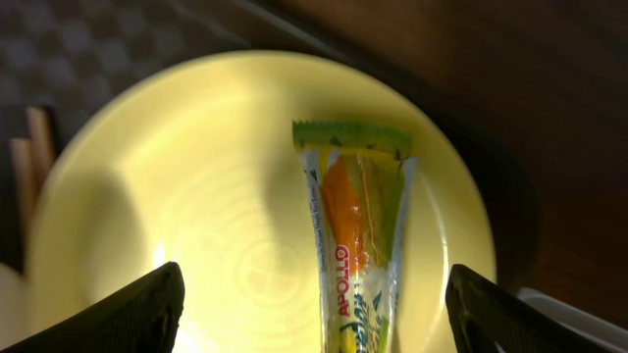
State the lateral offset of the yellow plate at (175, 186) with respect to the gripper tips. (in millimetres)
62 to the left
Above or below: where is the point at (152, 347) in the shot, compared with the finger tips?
below
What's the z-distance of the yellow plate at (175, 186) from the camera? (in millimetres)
143
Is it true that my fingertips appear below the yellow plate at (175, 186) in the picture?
yes
